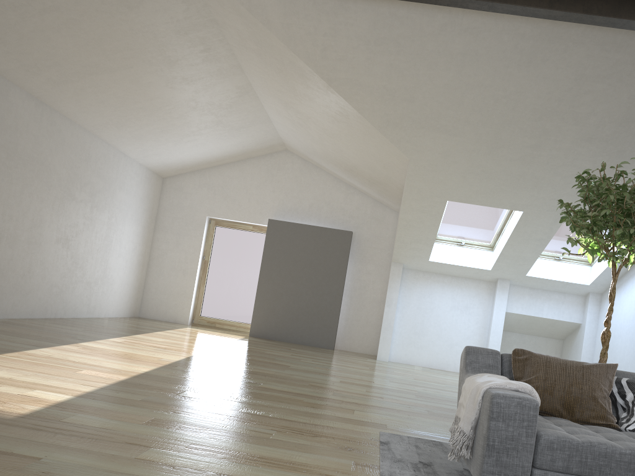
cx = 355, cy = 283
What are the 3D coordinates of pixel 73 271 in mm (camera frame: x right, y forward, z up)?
(-4215, 8223, 177)

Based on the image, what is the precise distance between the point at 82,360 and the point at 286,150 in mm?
6961

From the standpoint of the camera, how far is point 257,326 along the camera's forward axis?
10290 millimetres

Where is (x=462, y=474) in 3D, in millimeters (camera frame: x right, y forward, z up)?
(572, 2950, -1023)

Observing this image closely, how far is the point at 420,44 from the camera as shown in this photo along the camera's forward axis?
17.5 ft

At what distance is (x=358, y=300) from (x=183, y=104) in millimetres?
4681

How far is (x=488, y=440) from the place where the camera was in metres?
2.26

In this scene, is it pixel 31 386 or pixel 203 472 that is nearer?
pixel 203 472

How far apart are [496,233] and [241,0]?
5.33 metres

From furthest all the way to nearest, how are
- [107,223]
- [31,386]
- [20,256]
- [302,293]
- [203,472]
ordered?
[302,293]
[107,223]
[20,256]
[31,386]
[203,472]

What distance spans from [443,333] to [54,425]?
297 inches

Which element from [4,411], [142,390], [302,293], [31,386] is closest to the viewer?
[4,411]

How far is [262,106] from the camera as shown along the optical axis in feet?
28.0

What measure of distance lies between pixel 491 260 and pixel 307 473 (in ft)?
23.9

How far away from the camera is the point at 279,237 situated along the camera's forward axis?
10365mm

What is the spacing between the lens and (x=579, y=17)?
4.57 m

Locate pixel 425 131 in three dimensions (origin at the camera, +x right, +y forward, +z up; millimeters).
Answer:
(811, 6425, 1775)

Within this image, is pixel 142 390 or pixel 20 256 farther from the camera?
pixel 20 256

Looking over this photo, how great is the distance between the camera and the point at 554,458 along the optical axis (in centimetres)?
225

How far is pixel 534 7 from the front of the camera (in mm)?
4528

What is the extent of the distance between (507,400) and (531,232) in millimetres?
6156

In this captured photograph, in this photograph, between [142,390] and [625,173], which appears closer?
[625,173]

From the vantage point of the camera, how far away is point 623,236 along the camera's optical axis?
3355 millimetres
